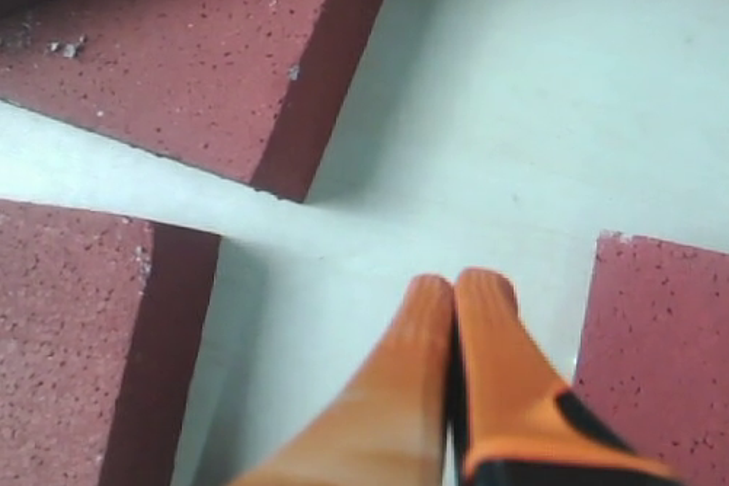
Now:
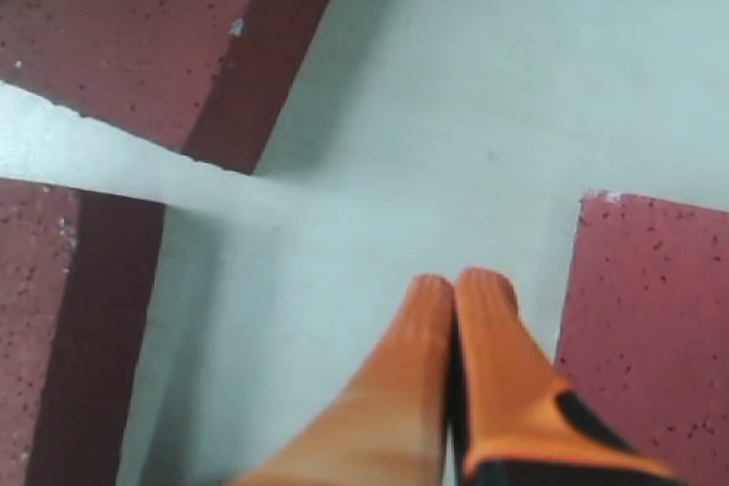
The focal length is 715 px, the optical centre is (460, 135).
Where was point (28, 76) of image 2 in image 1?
[109, 123]
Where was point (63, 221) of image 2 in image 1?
[139, 249]
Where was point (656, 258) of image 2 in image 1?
[664, 292]
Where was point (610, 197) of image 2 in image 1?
[623, 238]
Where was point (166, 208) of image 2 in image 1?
[221, 239]
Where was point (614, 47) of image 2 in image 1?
[627, 102]
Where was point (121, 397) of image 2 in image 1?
[177, 410]
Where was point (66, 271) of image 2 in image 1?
[140, 293]
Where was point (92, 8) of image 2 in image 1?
[168, 60]
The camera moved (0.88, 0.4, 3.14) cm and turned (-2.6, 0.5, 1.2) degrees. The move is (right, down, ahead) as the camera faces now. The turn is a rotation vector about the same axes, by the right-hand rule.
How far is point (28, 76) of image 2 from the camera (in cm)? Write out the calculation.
Same point in image 1: (109, 123)
Lens distortion: small
With the camera's turn undone = (109, 123) rotated by (2.6, -0.5, -1.2) degrees = (100, 98)
Disparity in x = 100 - 28 = 72 px
Pixels from centre = 100 - 460 = -360 px
Depth = (focal length * move right - pixels from centre * move ahead) / disparity = (715 * 0.88 - (-360) * 3.14) / 72 = (629.2 - (-1130.4)) / 72 = 1759.6 / 72 = 24.4 cm
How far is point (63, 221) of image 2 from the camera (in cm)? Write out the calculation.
Same point in image 1: (139, 249)
Lens distortion: small
With the camera's turn undone = (139, 249) rotated by (2.6, -0.5, -1.2) degrees = (136, 223)
Disparity in x = 136 - 63 = 73 px
Pixels from centre = 136 - 460 = -324 px
Depth = (focal length * move right - pixels from centre * move ahead) / disparity = (715 * 0.88 - (-324) * 3.14) / 73 = (629.2 - (-1017.36)) / 73 = 1646.56 / 73 = 22.6 cm
